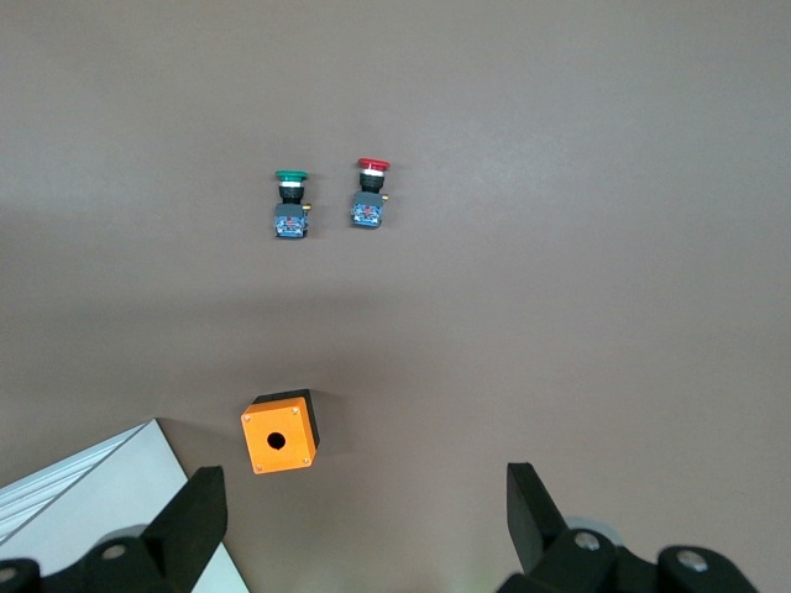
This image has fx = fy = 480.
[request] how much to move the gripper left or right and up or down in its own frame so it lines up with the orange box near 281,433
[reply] 12.6 centimetres to the left, 14.9 centimetres down
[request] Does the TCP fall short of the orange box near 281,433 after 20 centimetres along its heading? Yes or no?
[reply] yes
